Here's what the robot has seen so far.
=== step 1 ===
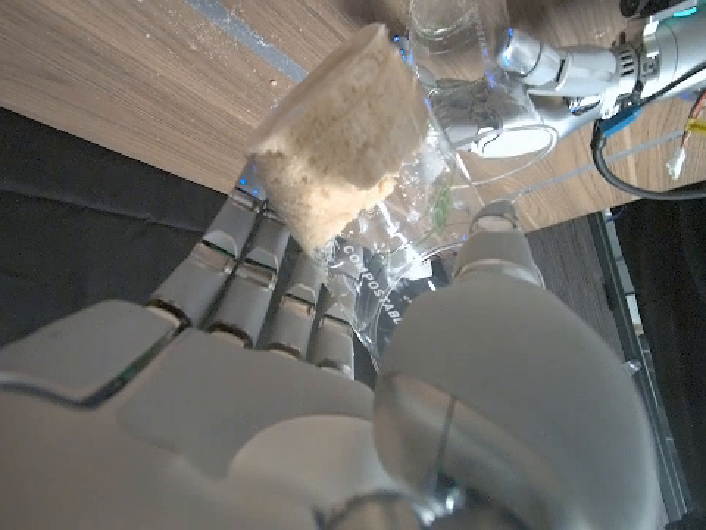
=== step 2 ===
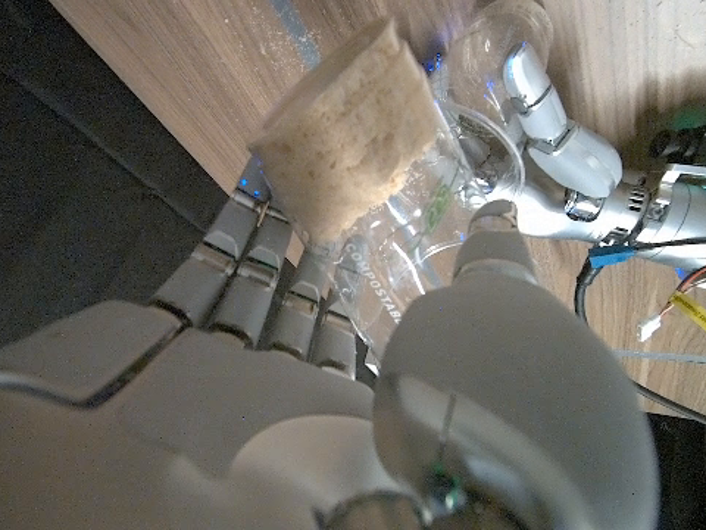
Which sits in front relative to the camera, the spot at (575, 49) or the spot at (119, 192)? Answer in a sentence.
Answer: The spot at (575, 49) is nearer.
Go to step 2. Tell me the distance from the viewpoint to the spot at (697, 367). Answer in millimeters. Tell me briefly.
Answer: Around 503 millimetres.
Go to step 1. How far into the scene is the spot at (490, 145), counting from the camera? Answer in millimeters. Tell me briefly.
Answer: About 286 millimetres from the camera.
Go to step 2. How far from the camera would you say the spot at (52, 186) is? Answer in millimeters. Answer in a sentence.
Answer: The camera is 345 millimetres from the spot at (52, 186).
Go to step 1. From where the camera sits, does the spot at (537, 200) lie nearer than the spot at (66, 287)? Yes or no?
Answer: no
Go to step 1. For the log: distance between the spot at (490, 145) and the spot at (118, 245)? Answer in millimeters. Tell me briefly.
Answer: Around 454 millimetres.
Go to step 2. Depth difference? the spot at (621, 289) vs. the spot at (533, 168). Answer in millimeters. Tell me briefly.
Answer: Something like 184 millimetres.
